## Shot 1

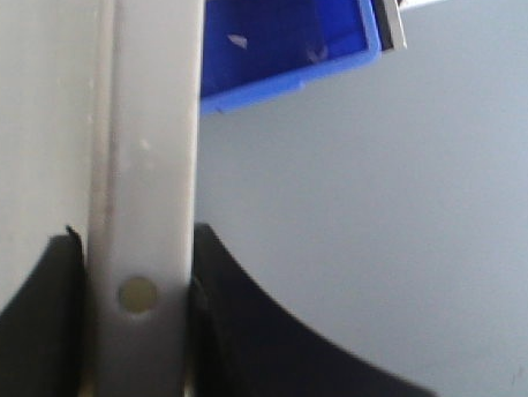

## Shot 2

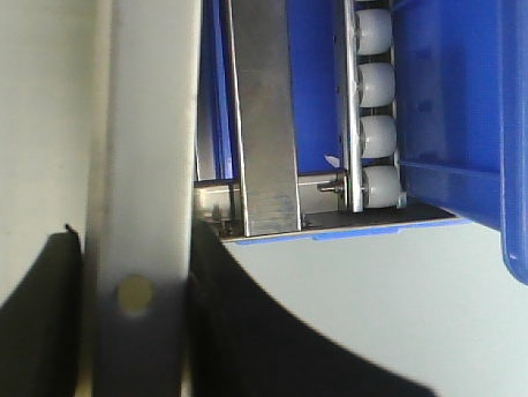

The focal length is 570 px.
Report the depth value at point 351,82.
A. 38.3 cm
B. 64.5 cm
A
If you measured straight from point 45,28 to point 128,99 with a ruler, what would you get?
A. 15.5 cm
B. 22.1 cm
B
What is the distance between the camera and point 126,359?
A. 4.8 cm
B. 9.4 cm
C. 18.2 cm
B
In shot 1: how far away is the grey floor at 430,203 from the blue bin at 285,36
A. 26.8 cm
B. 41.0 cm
B
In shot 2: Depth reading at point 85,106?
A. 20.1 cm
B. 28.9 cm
B
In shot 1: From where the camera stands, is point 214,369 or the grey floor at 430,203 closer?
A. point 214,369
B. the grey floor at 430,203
A
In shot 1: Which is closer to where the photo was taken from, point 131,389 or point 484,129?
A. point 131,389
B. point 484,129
A
